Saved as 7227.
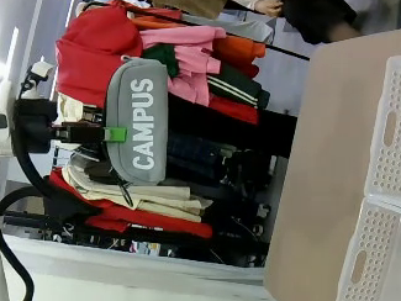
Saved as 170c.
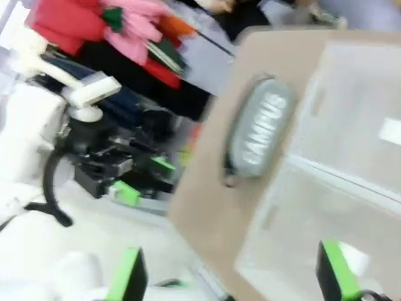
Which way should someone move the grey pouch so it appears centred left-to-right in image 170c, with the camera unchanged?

left

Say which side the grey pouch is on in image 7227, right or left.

left

